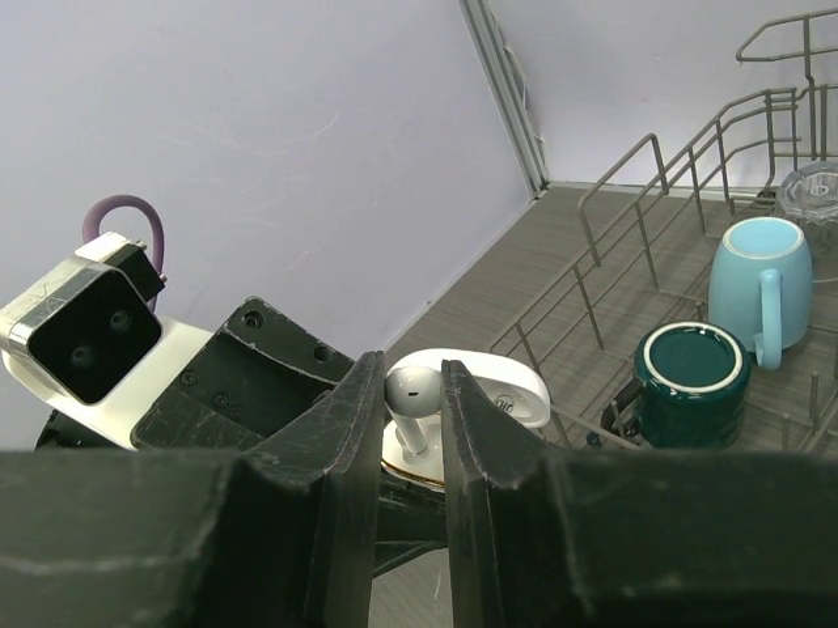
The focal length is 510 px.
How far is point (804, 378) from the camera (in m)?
0.453
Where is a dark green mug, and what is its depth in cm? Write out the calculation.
Pixel: (688, 389)
Opposite edges: (636, 369), (744, 407)
Size in the image = sqrt((744 - 636)**2 + (407 - 369)**2) = 114 px
Actual size ~ 8.3 cm
Depth = focal length * actual size / size in the image = 510 * 8.3 / 114 = 37.1 cm
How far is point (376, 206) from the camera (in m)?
0.777
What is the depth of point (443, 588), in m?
0.474
